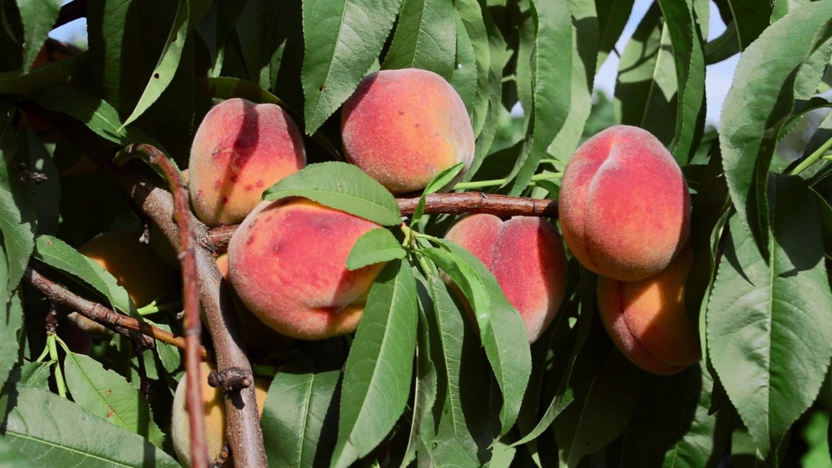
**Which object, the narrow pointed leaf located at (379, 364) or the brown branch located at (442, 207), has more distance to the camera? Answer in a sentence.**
Of the narrow pointed leaf located at (379, 364) and the brown branch located at (442, 207), the camera is farther from the brown branch.

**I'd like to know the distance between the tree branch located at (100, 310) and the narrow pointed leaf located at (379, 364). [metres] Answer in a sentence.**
Measured in 3D, the distance from the tree branch located at (100, 310) to the narrow pointed leaf located at (379, 364) is 0.16 metres.

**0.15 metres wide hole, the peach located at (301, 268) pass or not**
Yes

